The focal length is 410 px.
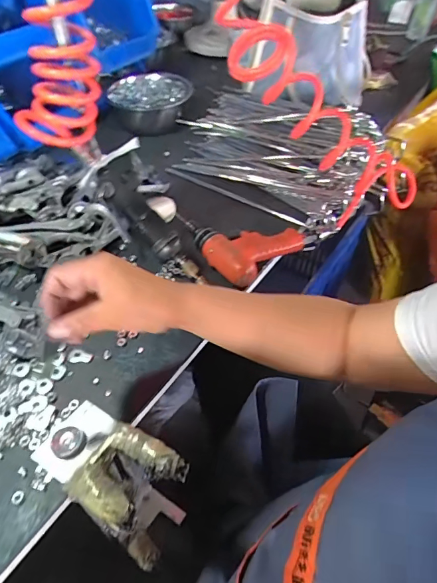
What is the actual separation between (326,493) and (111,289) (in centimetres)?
23.9

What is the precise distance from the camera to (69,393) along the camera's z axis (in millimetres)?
452

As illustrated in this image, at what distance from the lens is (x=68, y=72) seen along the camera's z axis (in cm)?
45.9

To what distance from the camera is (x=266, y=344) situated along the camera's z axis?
410 millimetres

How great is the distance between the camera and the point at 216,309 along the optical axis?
0.37 m

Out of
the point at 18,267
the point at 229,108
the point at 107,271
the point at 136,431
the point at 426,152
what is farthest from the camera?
the point at 426,152

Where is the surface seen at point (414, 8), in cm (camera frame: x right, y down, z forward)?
(59.9, -86.4, 124.1)

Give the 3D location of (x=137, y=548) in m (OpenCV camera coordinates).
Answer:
(-0.090, 0.285, 0.452)

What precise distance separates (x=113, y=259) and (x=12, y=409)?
218 mm

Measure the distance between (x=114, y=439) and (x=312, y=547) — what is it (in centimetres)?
19.4

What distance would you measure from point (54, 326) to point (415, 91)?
1119 mm

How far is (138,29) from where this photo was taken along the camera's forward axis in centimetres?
97.9

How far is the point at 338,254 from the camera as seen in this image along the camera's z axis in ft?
2.94

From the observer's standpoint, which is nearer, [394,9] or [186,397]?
[186,397]

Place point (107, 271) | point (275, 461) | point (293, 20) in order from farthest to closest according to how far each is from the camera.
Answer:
point (293, 20) → point (275, 461) → point (107, 271)

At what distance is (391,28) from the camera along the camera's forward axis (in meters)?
1.24

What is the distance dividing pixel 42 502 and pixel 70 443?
5.5 cm

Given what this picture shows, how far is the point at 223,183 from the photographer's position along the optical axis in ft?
2.42

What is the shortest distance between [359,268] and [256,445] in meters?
1.04

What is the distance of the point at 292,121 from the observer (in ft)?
2.49

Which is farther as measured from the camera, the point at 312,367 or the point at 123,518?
the point at 312,367

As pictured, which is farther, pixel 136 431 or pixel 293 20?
pixel 293 20

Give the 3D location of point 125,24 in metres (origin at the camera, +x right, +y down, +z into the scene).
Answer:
(-0.229, -0.655, 0.997)
